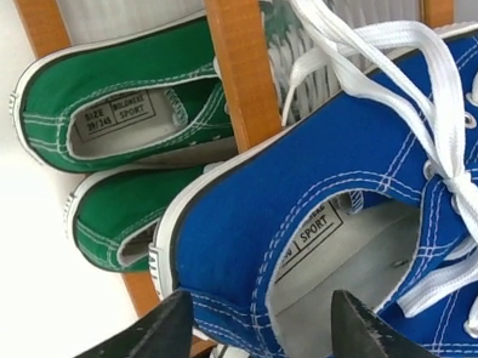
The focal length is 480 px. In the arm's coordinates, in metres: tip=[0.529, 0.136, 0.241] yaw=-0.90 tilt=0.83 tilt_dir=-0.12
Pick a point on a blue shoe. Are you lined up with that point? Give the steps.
Blue shoe: pixel (266, 233)
Spot straight below the gripper: (90, 201)
Offset right in the image ≈ 0.004 m
Offset up in the image ≈ 0.021 m, after correcting for the viewing angle (in raw pixels, the point is below the landing spot)
Image right, in the arm's axes = (cos(yaw), sin(yaw)) = (cos(-0.90), sin(-0.90)) = (0.622, -0.783)
Image up, in the arm's axes = (-sin(yaw), cos(yaw)) = (0.783, 0.622)
Move = offset right * image right + offset up * image up = 0.004 * (0.622, -0.783) + 0.021 * (0.783, 0.622) = (0.019, 0.010) m
Target = tip + move = (0.529, 0.136) + (0.019, 0.010) = (0.548, 0.146) m
Distance to move = sqrt(0.019^2 + 0.010^2) = 0.021 m
Lined up (within 0.02 m)? 0.021 >= 0.02, so no
